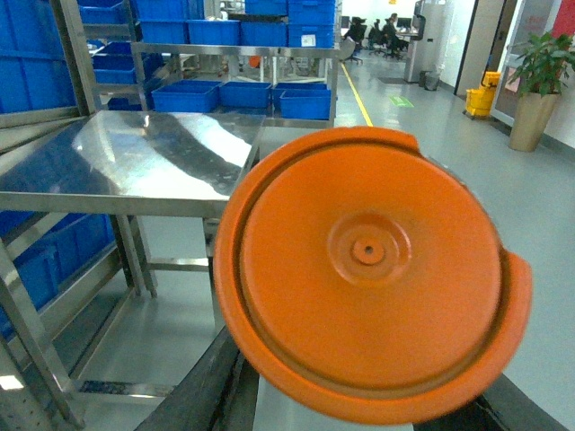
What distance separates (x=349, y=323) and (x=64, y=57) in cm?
133.4

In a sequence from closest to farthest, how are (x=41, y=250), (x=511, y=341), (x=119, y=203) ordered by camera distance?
(x=511, y=341)
(x=119, y=203)
(x=41, y=250)

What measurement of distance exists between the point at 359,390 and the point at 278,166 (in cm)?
4.3

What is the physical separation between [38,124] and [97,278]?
22.63 inches

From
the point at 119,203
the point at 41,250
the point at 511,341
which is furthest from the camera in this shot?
the point at 41,250

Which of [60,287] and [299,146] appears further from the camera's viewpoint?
[60,287]

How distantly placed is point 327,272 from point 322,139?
2.5cm

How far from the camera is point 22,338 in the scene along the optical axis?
2.762ft

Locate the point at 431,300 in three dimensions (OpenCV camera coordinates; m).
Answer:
(0.025, 0.014, 0.067)

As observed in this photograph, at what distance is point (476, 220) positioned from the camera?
0.066 meters

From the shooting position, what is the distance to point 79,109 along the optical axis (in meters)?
1.119

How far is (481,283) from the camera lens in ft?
0.216

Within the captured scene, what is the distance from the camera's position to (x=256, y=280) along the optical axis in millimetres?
66

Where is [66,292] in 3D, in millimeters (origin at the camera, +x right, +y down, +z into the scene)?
(-703, 214, 1119)

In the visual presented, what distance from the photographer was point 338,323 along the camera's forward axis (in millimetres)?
67

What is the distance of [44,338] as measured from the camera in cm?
87.8

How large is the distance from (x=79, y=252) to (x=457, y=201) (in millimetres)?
1437

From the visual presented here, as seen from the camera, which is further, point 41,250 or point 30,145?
point 41,250

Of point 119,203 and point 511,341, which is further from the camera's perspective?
point 119,203

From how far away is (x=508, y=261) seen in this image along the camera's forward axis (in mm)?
67

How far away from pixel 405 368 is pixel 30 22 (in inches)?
50.34

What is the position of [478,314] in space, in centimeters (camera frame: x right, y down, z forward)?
(3.3, 1.7, 6.5)

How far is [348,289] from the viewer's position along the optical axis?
6.8 cm
